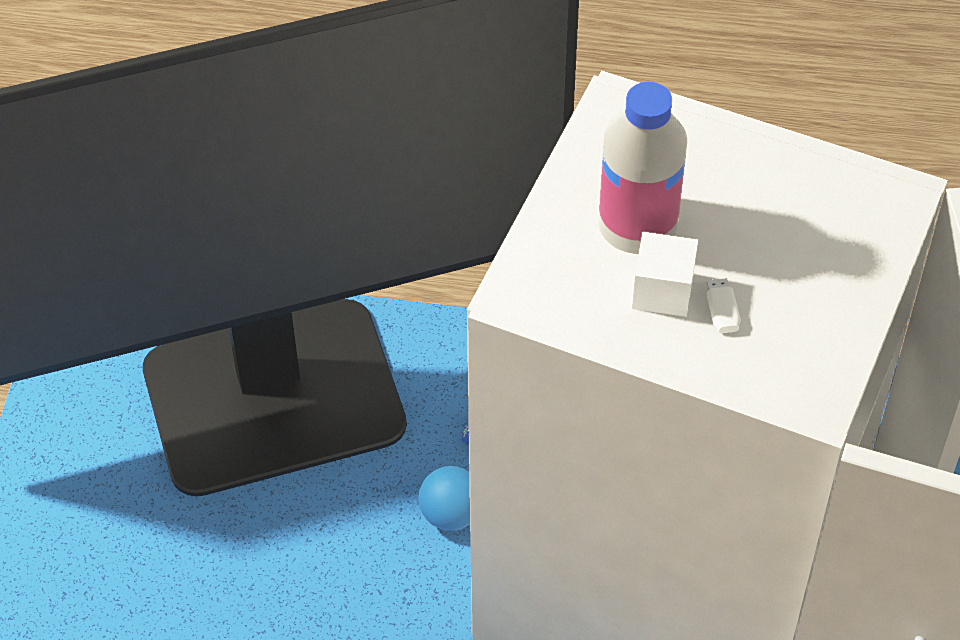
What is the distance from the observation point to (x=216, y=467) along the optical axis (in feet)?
6.221

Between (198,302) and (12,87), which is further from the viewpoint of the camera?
(198,302)

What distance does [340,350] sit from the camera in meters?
1.971

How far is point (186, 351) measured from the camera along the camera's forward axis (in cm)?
197.1

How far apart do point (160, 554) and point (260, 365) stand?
7.63 inches

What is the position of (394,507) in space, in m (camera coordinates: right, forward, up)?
(-0.076, 1.883, -0.168)

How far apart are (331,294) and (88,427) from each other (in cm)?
27.4

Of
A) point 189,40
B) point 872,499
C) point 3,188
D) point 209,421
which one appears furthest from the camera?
point 189,40

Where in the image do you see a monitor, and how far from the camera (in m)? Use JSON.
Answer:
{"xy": [271, 214], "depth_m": 1.734}

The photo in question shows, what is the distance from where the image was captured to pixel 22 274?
169.8 cm

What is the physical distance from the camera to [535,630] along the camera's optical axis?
5.709ft

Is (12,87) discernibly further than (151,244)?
No

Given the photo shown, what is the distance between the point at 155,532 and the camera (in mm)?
1869

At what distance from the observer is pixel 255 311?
1.832 meters

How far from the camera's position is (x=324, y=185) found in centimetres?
172.6

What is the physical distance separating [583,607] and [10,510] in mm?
546

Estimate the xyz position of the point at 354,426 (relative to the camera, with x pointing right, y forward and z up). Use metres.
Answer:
(-0.114, 1.921, -0.097)

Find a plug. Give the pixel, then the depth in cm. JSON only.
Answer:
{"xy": [723, 306], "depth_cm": 141.3}

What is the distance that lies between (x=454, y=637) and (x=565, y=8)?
1.796 ft
